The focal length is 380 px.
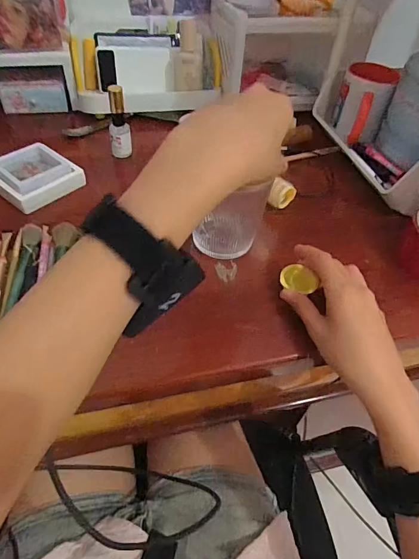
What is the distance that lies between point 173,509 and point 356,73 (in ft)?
2.120

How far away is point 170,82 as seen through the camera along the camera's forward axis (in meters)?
0.628

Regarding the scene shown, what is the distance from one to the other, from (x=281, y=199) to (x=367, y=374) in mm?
245

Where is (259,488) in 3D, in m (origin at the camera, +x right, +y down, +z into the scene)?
(0.065, 0.274, 0.500)

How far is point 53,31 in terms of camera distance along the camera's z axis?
1.806 ft

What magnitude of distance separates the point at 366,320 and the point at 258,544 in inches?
10.92

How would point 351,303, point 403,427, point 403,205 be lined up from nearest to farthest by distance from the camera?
point 403,427
point 351,303
point 403,205

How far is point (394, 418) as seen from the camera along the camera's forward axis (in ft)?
0.970

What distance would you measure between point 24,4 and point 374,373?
63.4 centimetres

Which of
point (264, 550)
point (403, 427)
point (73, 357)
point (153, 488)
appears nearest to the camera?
point (73, 357)

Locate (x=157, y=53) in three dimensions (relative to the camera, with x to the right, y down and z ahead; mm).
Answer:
(-83, -362, 610)

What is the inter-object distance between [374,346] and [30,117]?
0.602m

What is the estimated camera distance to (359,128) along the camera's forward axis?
0.558 meters

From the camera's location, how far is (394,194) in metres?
0.470

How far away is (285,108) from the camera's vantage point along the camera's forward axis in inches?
10.60

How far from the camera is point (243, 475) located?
499mm

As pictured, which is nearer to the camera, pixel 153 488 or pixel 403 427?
pixel 403 427

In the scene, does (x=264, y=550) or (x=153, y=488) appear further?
(x=153, y=488)

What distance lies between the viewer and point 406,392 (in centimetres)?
30.3

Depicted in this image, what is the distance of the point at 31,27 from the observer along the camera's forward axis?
540 millimetres

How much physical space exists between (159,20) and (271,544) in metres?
0.760

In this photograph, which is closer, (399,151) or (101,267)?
(101,267)

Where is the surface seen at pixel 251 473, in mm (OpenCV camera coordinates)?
(56, 260, 510)
